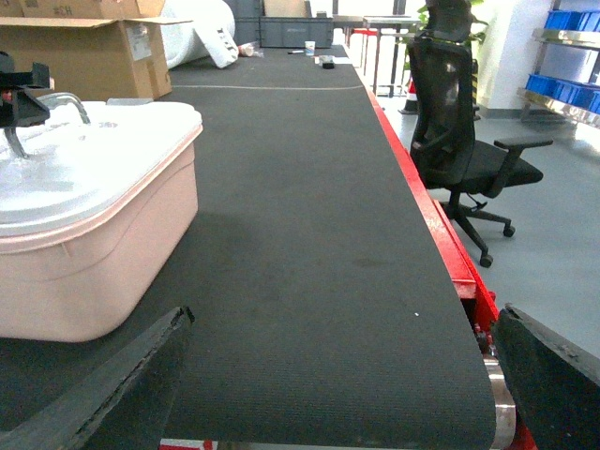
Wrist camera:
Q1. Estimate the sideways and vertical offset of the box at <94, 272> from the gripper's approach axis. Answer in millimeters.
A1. 191 millimeters to the left / 117 millimeters down

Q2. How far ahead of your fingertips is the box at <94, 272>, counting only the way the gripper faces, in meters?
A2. 0.180 meters

